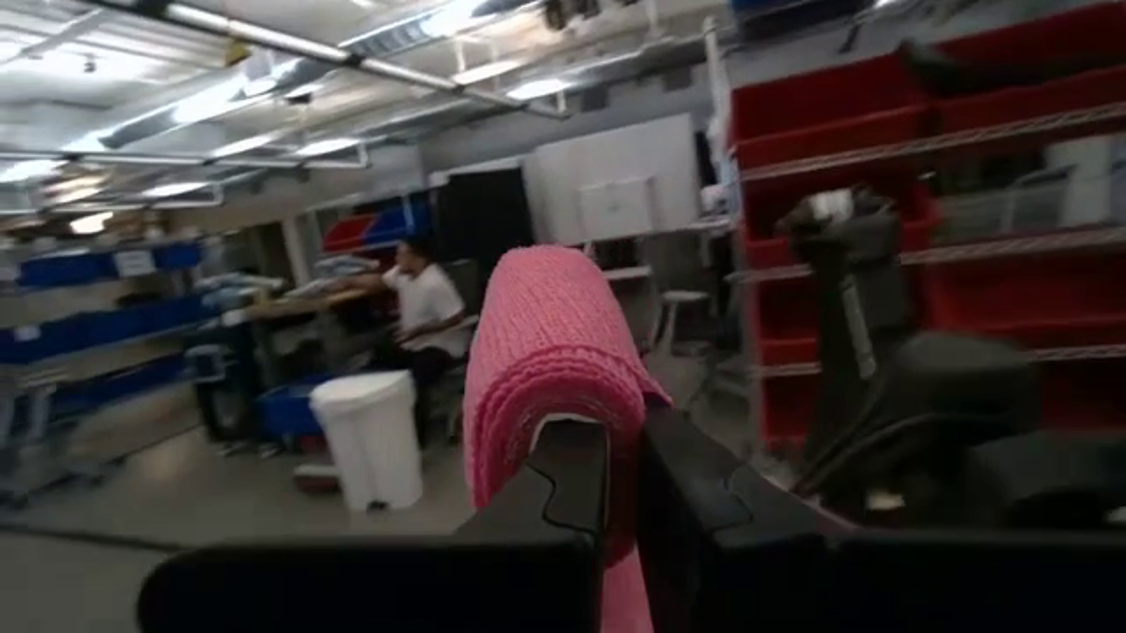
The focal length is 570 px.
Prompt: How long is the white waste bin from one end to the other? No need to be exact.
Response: approx. 2 ft

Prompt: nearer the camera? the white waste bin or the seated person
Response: the white waste bin

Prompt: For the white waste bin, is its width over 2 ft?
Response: no

